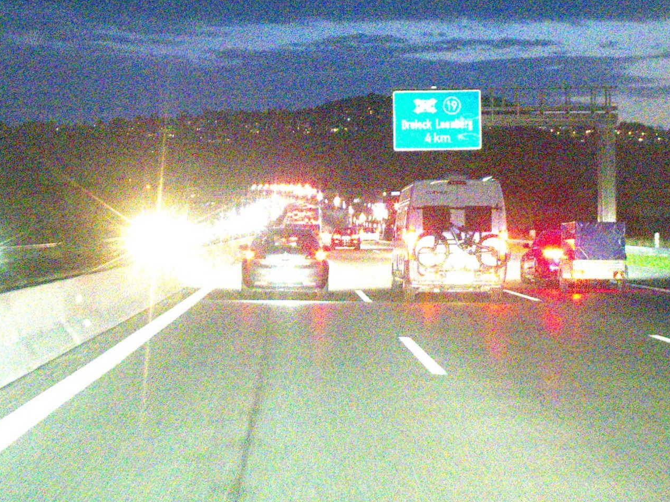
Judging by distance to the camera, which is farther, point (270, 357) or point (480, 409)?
point (270, 357)

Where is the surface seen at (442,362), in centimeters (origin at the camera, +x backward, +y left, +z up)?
(-2032, -121, -125)

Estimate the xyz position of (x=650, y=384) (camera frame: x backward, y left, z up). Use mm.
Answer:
(-17761, -3102, -1302)

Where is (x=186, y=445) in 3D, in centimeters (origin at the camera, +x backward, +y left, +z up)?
(-1255, 104, -134)

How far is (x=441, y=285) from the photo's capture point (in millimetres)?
34606

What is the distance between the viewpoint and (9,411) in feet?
47.9

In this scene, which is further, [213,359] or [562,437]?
[213,359]

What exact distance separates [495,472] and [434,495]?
102 centimetres

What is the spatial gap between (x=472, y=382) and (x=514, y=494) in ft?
24.3

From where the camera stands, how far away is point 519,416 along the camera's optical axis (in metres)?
14.7

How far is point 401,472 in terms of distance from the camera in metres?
11.4

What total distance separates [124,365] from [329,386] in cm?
304

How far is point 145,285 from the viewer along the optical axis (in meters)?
30.9

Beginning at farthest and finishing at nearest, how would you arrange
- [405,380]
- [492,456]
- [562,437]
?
[405,380] > [562,437] > [492,456]

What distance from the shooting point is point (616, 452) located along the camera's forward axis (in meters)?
12.4

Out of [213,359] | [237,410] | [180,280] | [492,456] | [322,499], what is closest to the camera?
[322,499]

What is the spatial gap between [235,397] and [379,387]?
180 cm

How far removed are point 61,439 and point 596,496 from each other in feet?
14.0

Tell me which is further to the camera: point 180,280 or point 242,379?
point 180,280

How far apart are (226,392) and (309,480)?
19.1ft

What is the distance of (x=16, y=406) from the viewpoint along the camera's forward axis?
15.1m

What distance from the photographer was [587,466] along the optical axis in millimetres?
11707

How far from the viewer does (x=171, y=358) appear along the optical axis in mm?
20649
